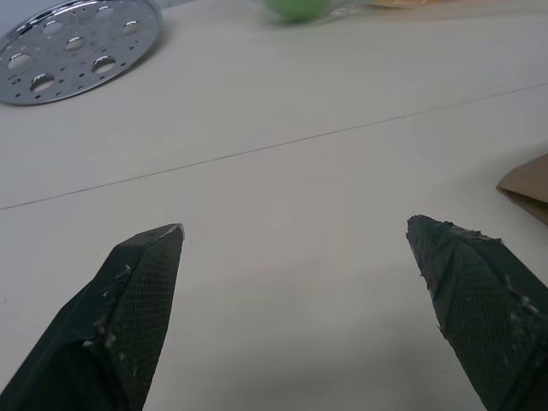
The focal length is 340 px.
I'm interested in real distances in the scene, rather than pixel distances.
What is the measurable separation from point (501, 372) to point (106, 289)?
7.6 cm

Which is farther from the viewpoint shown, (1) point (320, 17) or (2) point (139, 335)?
(1) point (320, 17)

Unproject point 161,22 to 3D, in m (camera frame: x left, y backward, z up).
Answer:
(0.133, -0.396, 0.219)

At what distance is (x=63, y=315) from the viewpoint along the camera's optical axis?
6.0cm

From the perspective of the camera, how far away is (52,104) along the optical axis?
349 mm

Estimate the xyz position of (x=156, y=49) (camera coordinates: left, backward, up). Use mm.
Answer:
(135, -385, 182)

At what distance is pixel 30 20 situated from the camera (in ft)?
1.432

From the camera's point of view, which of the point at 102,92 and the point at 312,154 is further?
the point at 102,92

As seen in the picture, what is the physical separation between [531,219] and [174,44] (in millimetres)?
380

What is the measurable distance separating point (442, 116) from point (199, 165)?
167 mm

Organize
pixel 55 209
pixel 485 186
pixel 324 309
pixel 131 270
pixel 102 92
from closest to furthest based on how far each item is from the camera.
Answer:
pixel 131 270 → pixel 324 309 → pixel 485 186 → pixel 55 209 → pixel 102 92

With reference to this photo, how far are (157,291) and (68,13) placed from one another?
1.693ft

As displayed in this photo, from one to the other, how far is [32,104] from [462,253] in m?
0.422

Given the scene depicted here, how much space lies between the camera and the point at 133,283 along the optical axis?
6.6 centimetres

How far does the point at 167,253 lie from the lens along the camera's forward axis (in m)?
0.086

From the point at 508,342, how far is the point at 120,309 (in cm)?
7.2

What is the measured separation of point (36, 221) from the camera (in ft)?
0.733

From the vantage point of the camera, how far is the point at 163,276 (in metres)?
0.083

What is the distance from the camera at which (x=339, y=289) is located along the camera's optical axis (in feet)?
0.351

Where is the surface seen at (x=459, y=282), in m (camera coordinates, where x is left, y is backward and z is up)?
(-0.042, -0.076, -0.017)

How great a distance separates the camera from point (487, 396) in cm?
6.8

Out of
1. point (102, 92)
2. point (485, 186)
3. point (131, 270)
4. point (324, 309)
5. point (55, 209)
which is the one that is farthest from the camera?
point (102, 92)

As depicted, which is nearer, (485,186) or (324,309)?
(324,309)
